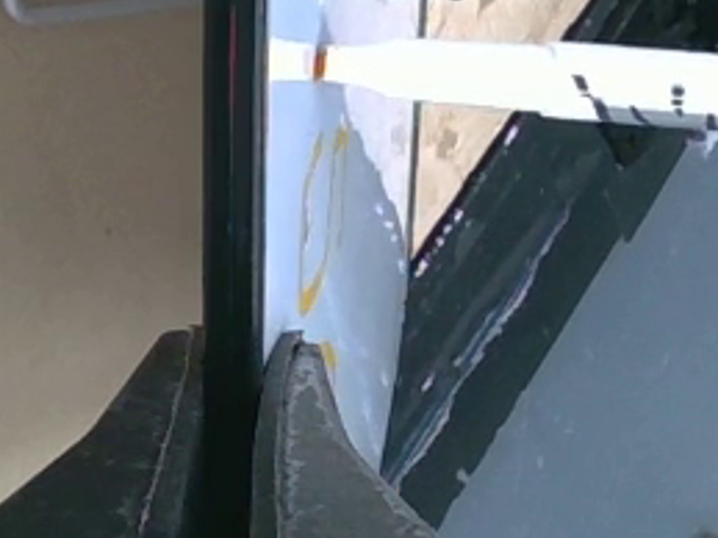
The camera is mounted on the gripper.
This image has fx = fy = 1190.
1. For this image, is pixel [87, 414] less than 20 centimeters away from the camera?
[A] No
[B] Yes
A
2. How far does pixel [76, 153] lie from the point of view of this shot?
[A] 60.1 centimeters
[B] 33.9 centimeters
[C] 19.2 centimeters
B
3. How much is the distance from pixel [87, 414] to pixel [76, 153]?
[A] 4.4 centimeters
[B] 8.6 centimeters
B
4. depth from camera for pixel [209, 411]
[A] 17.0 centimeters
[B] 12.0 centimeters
B
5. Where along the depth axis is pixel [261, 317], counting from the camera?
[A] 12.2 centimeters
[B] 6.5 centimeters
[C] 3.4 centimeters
A
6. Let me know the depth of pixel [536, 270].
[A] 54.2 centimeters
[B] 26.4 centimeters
A
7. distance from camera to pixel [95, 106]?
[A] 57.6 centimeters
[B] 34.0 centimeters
B
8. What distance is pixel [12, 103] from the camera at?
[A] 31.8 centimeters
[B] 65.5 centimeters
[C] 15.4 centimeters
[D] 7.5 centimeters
A
